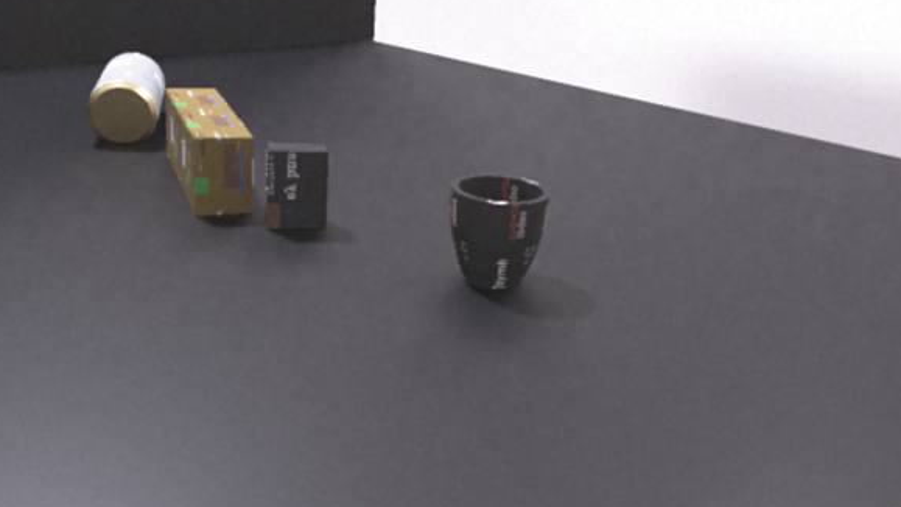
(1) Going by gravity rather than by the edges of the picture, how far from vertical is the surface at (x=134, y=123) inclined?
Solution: 0 degrees
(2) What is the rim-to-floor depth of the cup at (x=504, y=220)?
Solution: 48 mm
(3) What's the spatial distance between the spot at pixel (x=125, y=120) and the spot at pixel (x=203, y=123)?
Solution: 148 mm
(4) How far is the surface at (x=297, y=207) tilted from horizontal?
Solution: 90 degrees
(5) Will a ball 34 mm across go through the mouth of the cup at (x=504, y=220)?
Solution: yep
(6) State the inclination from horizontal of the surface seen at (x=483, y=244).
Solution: 80 degrees
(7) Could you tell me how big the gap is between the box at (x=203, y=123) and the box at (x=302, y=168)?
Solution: 14 mm
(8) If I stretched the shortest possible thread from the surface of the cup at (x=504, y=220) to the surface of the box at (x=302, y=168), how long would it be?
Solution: 96 mm
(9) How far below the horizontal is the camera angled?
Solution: 21 degrees
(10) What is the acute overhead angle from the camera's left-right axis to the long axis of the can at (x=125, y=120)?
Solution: 77 degrees
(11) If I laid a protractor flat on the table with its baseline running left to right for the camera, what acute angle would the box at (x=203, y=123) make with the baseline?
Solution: 68 degrees
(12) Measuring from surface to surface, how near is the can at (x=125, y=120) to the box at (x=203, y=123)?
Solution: 23 mm
